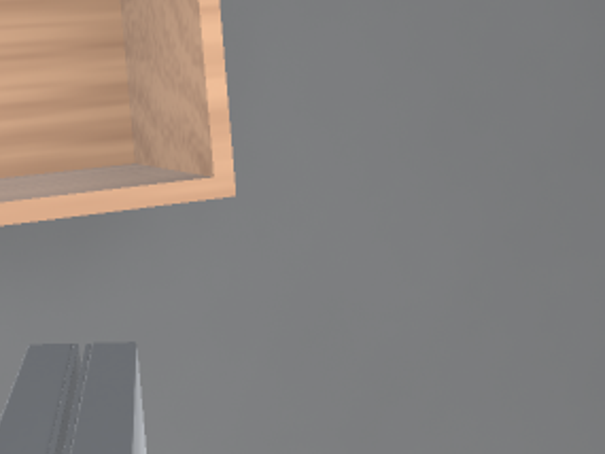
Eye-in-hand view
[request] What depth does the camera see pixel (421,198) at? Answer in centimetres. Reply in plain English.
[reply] The camera sees pixel (421,198) at a depth of 33.8 cm.
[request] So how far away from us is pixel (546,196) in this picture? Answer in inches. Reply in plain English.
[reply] The distance between the lens and pixel (546,196) is 14.1 in.
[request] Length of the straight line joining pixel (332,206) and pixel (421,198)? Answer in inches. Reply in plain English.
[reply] The distance separating pixel (332,206) and pixel (421,198) is roughly 1.2 in.
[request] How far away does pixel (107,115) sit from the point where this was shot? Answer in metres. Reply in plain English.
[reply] The distance between the lens and pixel (107,115) is 0.291 m.
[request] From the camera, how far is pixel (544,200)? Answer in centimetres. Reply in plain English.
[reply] Pixel (544,200) lies at roughly 35.7 cm from the camera.
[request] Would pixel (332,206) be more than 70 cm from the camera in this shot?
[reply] no
